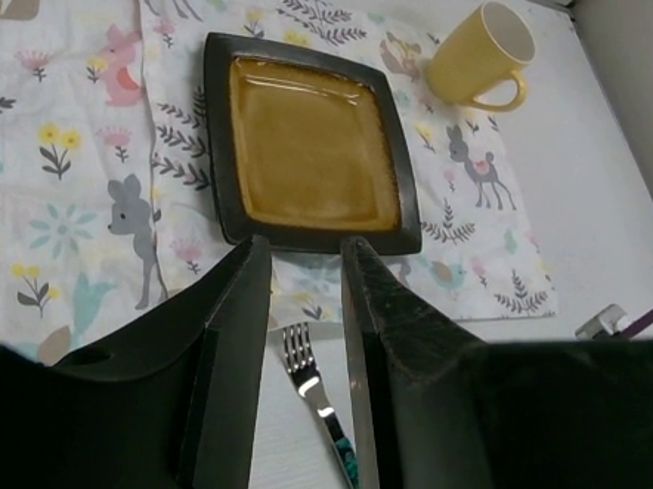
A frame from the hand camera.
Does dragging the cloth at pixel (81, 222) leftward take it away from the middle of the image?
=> yes
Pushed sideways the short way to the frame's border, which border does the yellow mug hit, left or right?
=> right
